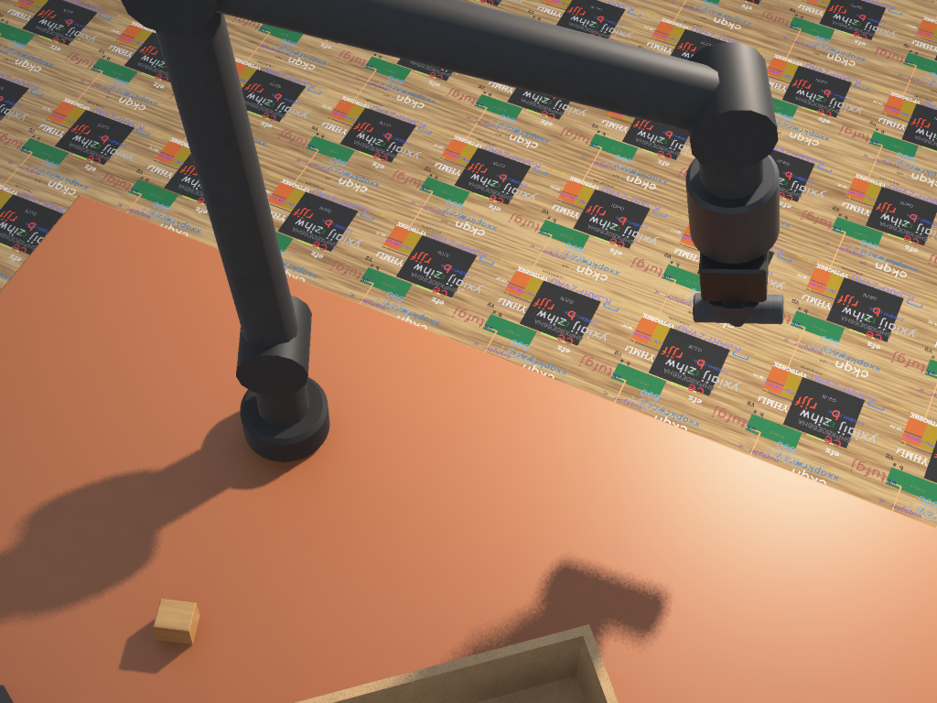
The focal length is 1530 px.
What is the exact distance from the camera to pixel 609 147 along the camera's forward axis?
2.525 meters

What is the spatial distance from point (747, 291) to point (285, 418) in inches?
15.92

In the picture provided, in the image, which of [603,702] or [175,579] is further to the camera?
[175,579]

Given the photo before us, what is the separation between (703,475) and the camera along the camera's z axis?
131.1 centimetres

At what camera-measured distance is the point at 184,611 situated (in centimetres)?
120.4

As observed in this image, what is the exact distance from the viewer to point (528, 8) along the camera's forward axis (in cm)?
271.8

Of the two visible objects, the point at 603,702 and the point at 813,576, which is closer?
the point at 603,702

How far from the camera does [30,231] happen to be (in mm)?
2403

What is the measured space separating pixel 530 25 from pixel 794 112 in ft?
5.615

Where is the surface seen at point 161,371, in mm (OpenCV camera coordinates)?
(-273, 18, 1366)

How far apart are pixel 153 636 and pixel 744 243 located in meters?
0.554

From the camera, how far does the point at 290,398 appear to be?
1.262 metres

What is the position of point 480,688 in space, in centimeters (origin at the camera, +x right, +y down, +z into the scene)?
(0.9, 25.6, 116.5)

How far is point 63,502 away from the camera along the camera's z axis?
1.286 meters

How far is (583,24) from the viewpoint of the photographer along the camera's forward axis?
106.17 inches

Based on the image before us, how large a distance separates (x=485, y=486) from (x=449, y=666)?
0.213m

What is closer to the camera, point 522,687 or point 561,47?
point 561,47
